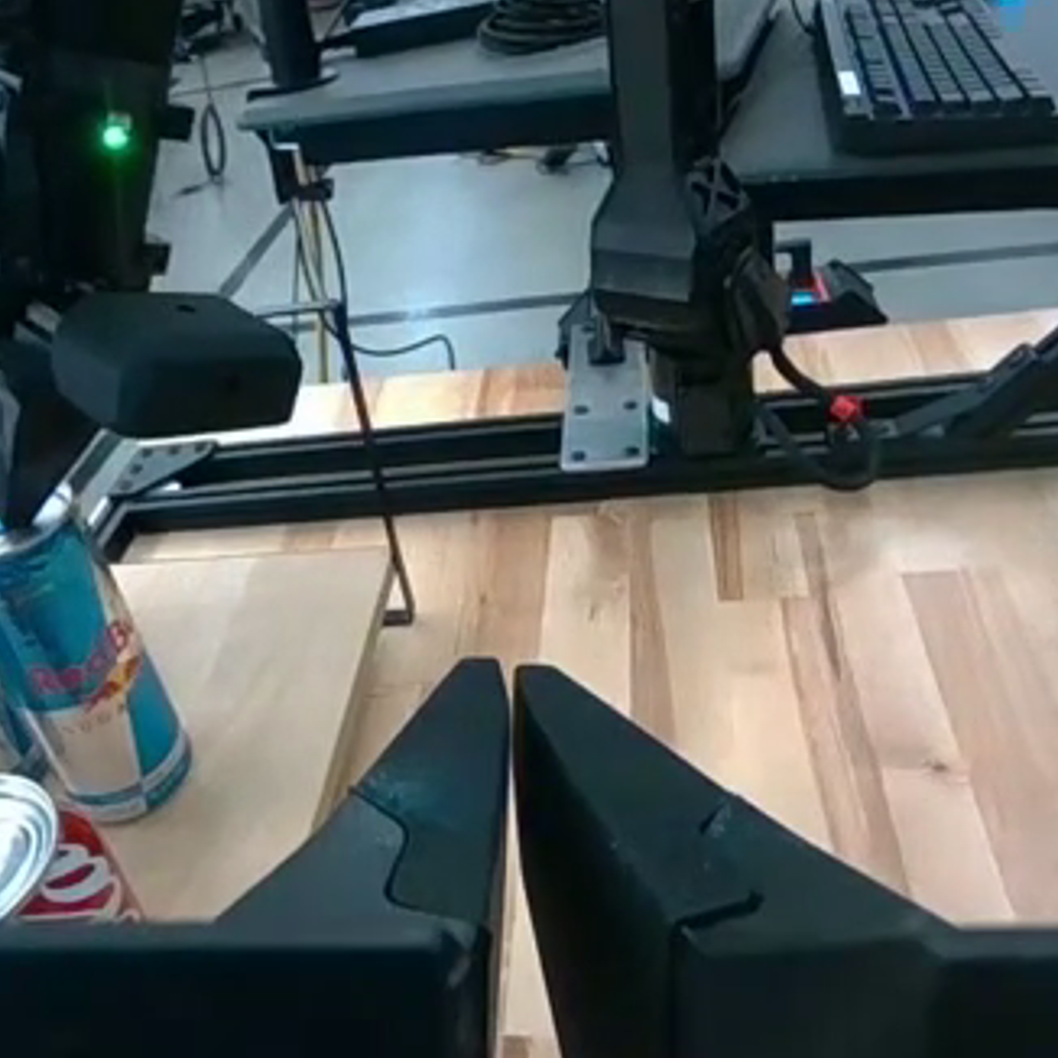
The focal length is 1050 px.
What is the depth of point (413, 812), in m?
0.07
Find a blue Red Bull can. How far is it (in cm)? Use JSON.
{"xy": [30, 579], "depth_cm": 36.1}
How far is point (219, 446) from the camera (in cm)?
71.8
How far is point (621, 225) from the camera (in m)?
0.53
